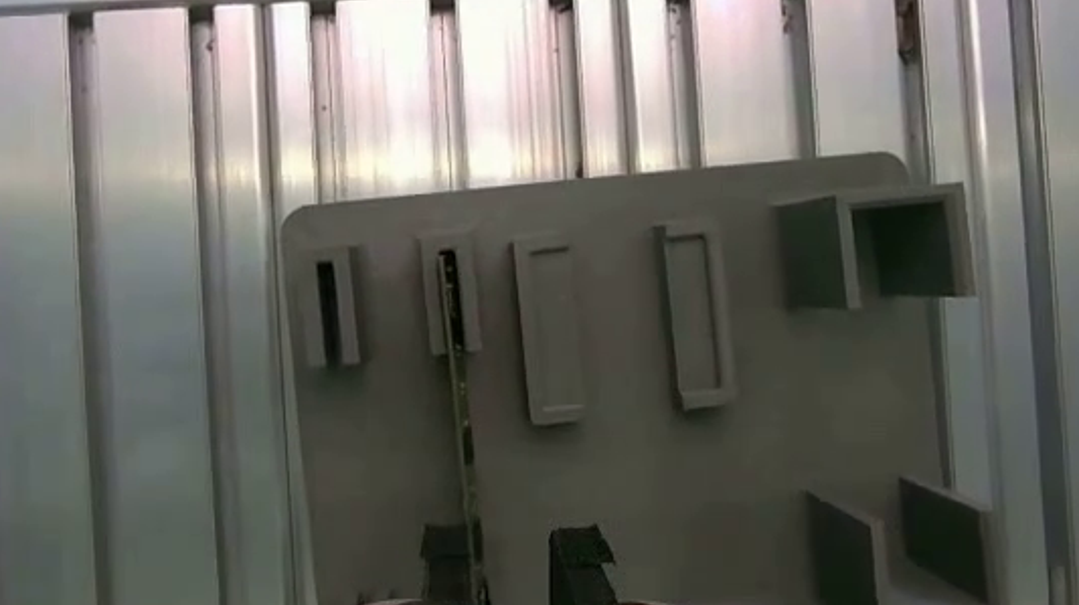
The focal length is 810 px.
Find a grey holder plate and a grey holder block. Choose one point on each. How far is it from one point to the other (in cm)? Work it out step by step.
Grey holder plate: pixel (658, 403), depth ≈ 25.7 cm
Grey holder block: pixel (889, 223), depth ≈ 25.2 cm
Offset in the image plane ≈ 9.2 cm
Depth offset = 25.7 - 25.2 = 0.5 cm
Total distance = √(offset in the image plane² + depth offset²) = √(9.2² + 0.5²) = 9.2 cm
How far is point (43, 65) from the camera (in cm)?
26.3
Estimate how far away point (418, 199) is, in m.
0.257
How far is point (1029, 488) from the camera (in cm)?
27.0
